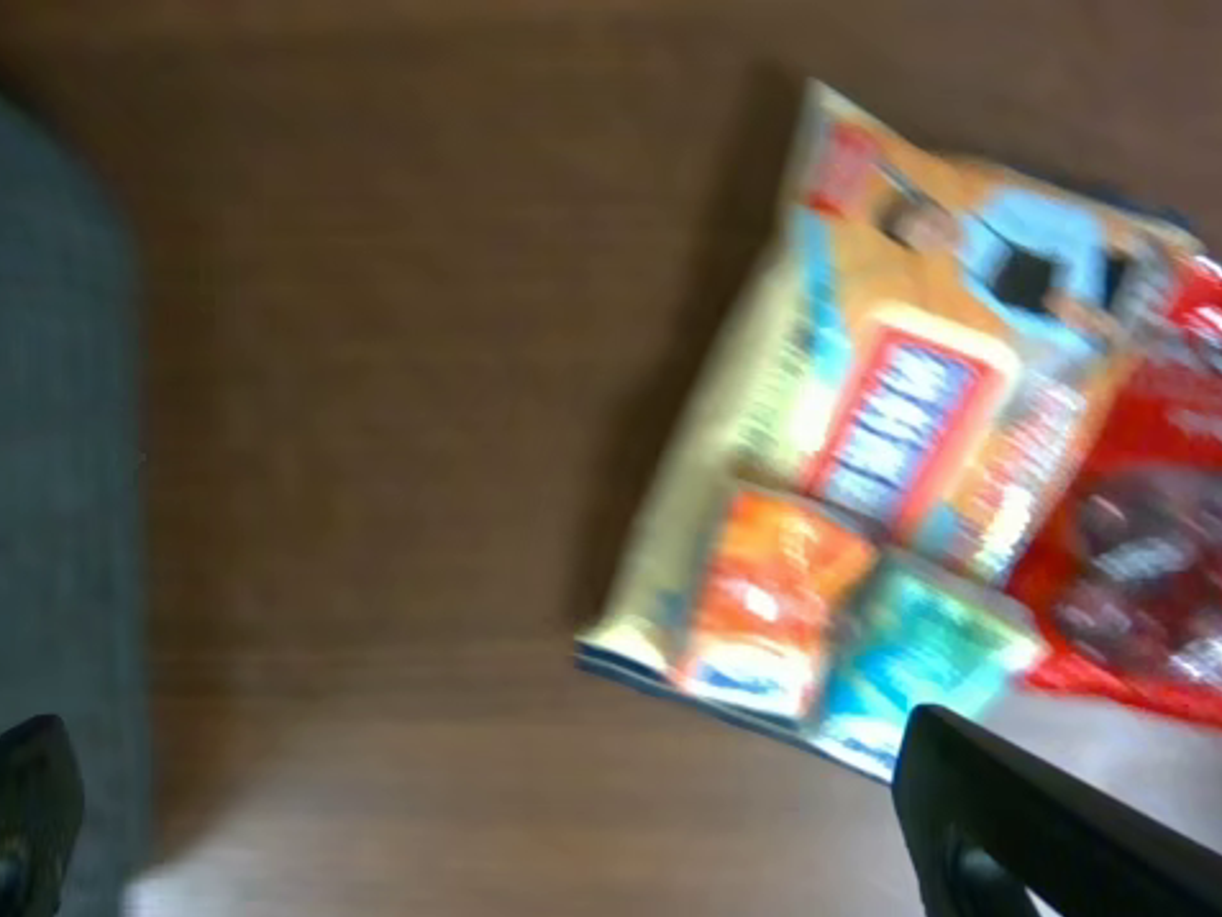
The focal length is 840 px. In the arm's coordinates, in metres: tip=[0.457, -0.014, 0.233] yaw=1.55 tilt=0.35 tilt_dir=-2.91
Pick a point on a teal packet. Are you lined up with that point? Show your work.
Teal packet: pixel (938, 649)
Where the gripper would land: (546, 478)
Gap right in the picture ≈ 0.130 m
Gap up in the picture ≈ -0.046 m
Picture right, in the arm's axes = (cos(yaw), sin(yaw)) = (cos(1.55), sin(1.55)) = (0.021, 1.000)
Picture up, in the arm's axes = (-sin(yaw), cos(yaw)) = (-1.000, 0.021)
Move = gap right · picture right + gap up · picture up = 0.130 · (0.021, 1.000) + (-0.046) · (-1.000, 0.021) = (0.049, 0.129) m
Goal = tip + move = (0.457, -0.014) + (0.049, 0.129) = (0.506, 0.115) m
Distance to move = √(0.049² + 0.129²) = 0.138 m
Lined up (within 0.02 m)? 0.138 ≥ 0.02, so no
